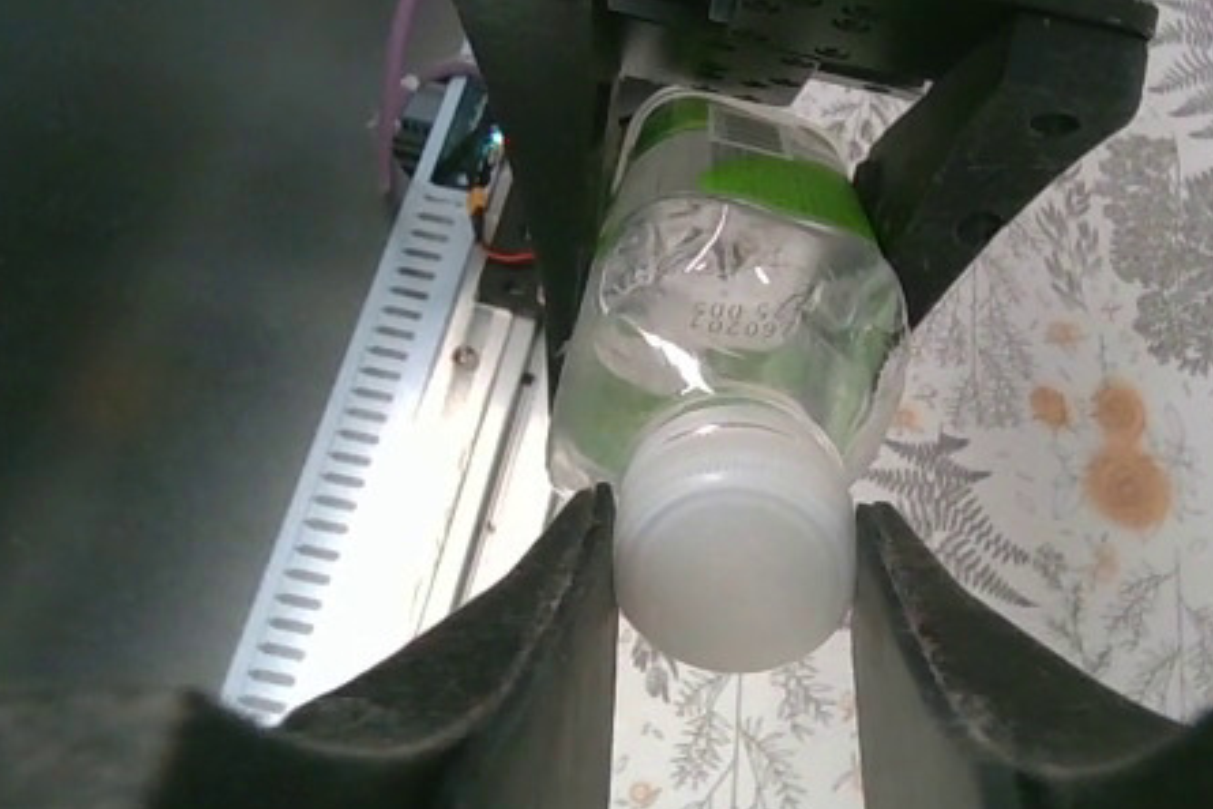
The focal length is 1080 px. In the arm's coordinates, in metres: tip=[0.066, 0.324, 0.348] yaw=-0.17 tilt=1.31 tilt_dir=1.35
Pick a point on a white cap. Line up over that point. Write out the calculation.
White cap: at (734, 505)
Going straight down, the gripper lands at: (742, 523)
Offset right in the image ≈ -0.004 m
Offset up in the image ≈ -0.002 m
Image right, in the arm's axes = (cos(yaw), sin(yaw)) = (cos(-0.17), sin(-0.17)) = (0.986, -0.169)
Image up, in the arm's axes = (-sin(yaw), cos(yaw)) = (0.169, 0.986)
Move = offset right × image right + offset up × image up = -0.004 × (0.986, -0.169) + (-0.002) × (0.169, 0.986) = (-0.004, -0.001) m
New position = tip + move = (0.066, 0.324) + (-0.004, -0.001) = (0.062, 0.323) m
Distance to move = √((-0.004)² + (-0.001)²) = 0.004 m
Already lined up (within 0.02 m)? 0.004 < 0.02, so yes
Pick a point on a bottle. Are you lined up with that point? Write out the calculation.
Bottle: at (734, 369)
Going straight down, the gripper lands at: (742, 523)
Offset right in the image ≈ -0.001 m
Offset up in the image ≈ 0.025 m
Image right, in the arm's axes = (cos(yaw), sin(yaw)) = (cos(-0.17), sin(-0.17)) = (0.986, -0.169)
Image up, in the arm's axes = (-sin(yaw), cos(yaw)) = (0.169, 0.986)
Move = offset right × image right + offset up × image up = -0.001 × (0.986, -0.169) + 0.025 × (0.169, 0.986) = (0.003, 0.025) m
New position = tip + move = (0.066, 0.324) + (0.003, 0.025) = (0.069, 0.349) m
Distance to move = √(0.003² + 0.025²) = 0.025 m
Lined up (within 0.02 m)? 0.025 ≥ 0.02, so no
